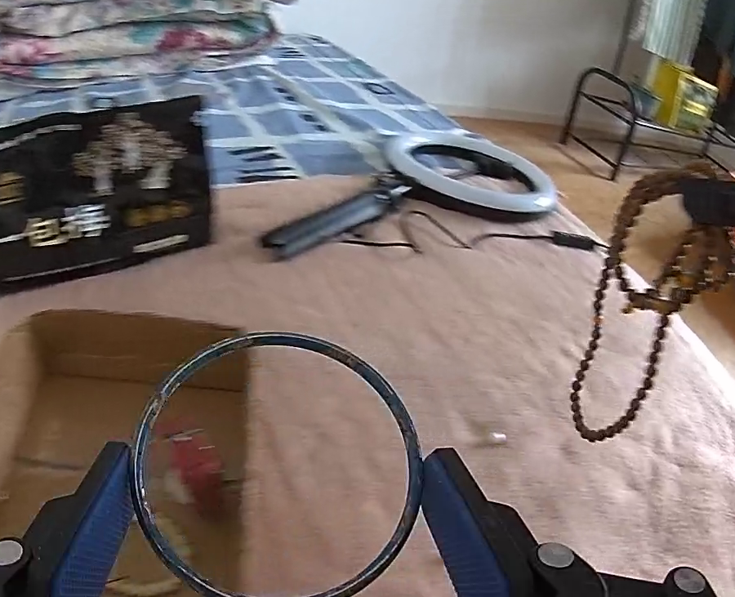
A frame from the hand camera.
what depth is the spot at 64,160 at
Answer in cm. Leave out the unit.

36.1

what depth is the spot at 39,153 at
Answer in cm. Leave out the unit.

34.4

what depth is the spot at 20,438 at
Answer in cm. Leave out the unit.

27.1

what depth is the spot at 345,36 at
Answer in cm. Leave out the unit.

156.9

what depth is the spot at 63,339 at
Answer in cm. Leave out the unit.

30.7

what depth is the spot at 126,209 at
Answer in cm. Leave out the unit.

40.8

